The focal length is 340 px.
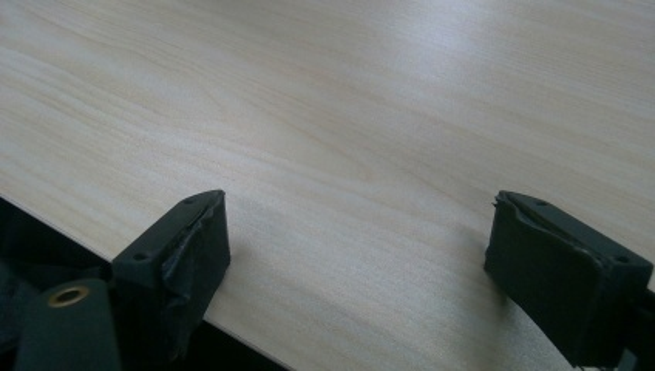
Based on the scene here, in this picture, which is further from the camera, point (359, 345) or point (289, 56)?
point (289, 56)

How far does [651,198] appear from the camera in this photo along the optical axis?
11.6cm

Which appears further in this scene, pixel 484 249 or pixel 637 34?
pixel 637 34

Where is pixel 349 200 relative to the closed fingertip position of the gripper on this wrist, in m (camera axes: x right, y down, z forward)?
(-0.001, -0.002, 0.003)

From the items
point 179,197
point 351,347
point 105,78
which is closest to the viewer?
point 351,347

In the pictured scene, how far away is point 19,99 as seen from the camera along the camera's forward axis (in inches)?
5.33

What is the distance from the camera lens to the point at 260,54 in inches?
5.88

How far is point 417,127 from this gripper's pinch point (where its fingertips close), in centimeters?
4.3

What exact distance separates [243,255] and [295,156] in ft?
0.131

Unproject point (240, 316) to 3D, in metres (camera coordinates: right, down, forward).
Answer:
(-0.025, 0.038, 0.097)

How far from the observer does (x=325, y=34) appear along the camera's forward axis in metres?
0.156

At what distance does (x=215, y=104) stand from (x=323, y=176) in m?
0.055

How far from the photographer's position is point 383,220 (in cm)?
11.2

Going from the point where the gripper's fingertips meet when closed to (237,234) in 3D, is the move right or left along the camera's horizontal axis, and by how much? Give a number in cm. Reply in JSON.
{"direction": "left", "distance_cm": 3.8}

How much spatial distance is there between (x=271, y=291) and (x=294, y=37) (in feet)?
0.374

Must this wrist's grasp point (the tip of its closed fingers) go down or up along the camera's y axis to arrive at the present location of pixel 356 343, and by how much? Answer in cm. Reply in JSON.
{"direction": "down", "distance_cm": 3.8}

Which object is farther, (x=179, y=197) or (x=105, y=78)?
(x=105, y=78)

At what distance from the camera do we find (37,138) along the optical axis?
0.415ft

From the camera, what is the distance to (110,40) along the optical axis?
0.503 ft

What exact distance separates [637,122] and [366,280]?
12.7 cm

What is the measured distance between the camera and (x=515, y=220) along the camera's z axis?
7.8 cm

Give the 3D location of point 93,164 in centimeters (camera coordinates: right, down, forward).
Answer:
(-8.5, -0.8, 12.1)

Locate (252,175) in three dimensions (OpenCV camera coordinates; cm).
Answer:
(-2.6, -0.4, 11.9)

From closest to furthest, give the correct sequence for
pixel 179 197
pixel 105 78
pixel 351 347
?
pixel 351 347
pixel 179 197
pixel 105 78

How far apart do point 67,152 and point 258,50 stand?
8.6cm

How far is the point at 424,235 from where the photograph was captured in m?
0.109
